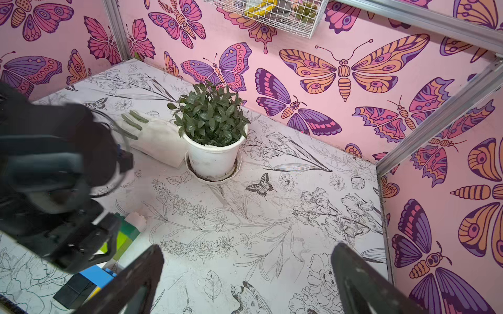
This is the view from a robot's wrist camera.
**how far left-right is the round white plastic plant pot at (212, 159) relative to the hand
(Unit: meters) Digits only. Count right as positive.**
-0.087

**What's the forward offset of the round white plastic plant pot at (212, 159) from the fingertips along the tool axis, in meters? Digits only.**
0.314

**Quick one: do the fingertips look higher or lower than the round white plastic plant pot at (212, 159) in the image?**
lower

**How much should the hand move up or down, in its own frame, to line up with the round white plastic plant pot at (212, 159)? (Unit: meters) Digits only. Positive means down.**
0.115

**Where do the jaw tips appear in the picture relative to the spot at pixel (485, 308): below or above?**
above

